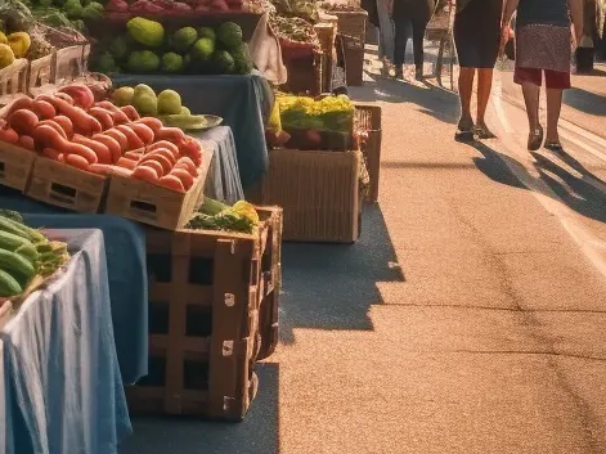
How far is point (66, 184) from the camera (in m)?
7.391
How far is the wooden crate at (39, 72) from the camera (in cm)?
963.3
